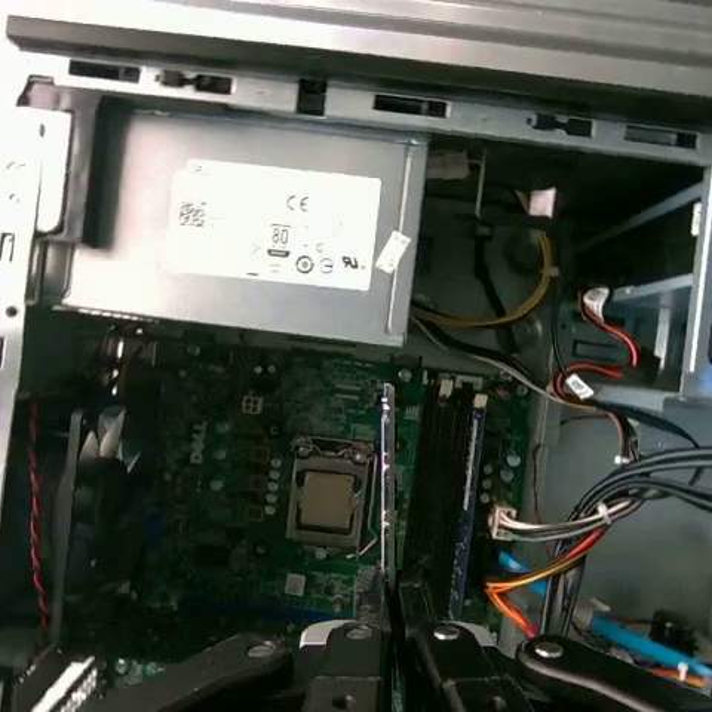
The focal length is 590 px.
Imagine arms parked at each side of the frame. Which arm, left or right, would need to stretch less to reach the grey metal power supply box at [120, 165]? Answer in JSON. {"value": "left"}
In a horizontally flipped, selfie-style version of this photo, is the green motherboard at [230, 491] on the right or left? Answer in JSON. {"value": "right"}
